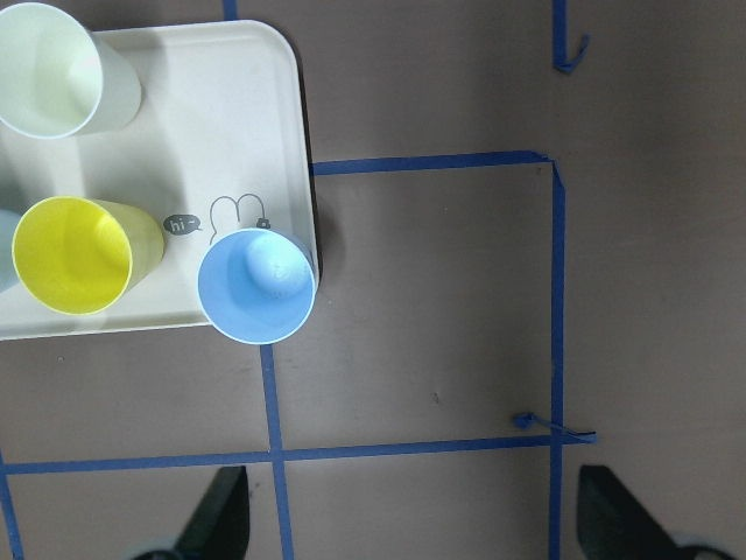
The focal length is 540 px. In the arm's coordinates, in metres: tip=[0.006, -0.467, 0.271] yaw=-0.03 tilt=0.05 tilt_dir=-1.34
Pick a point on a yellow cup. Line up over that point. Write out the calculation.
Yellow cup: pixel (82, 250)
Spot straight below the gripper: (389, 298)
Gap right in the image ≈ -0.226 m
Gap up in the image ≈ 0.047 m
Image right, in the arm's axes = (cos(yaw), sin(yaw)) = (cos(-0.03), sin(-0.03)) = (1.000, -0.030)
Image up, in the arm's axes = (-sin(yaw), cos(yaw)) = (0.030, 1.000)
Move = gap right × image right + gap up × image up = -0.226 × (1.000, -0.030) + 0.047 × (0.030, 1.000) = (-0.225, 0.054) m
Goal = tip + move = (0.006, -0.467) + (-0.225, 0.054) = (-0.219, -0.413) m
Length of the move = √((-0.225)² + 0.054²) = 0.231 m
Lined up already (within 0.02 m)? 0.231 ≥ 0.02, so no
